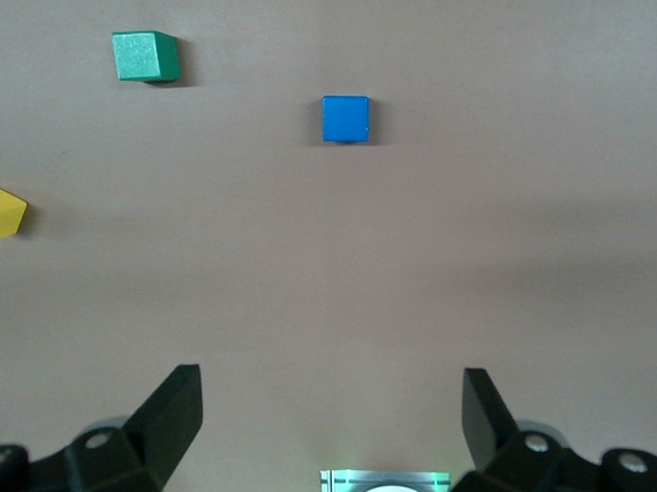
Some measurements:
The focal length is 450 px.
**Which way, left or right, would the blue cube seen at 344,112 travel in the picture if someone kicked it straight at the green cube seen at 146,54?**
left

**If the blue cube seen at 344,112 drifted to the left in the image, would it gain clearance from the green cube seen at 146,54?**
no

